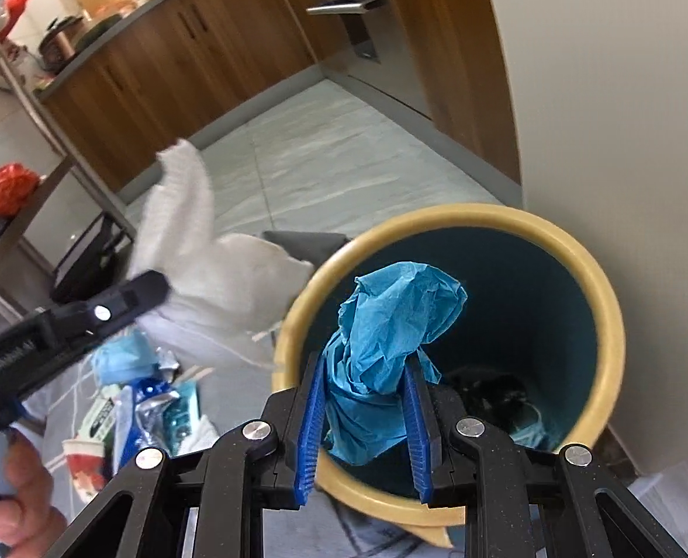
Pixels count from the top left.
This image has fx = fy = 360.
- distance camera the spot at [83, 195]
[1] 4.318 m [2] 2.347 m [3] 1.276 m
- 3
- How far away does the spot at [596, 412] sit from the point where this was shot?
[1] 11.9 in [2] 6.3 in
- 2
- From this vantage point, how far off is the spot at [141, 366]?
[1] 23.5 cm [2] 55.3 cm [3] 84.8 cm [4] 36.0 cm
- 4
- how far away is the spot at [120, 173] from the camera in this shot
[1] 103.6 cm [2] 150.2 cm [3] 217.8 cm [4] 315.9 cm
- 2
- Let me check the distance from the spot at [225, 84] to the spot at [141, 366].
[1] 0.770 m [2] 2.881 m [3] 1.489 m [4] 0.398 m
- 3
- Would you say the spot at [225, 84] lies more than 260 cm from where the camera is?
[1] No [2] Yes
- 1
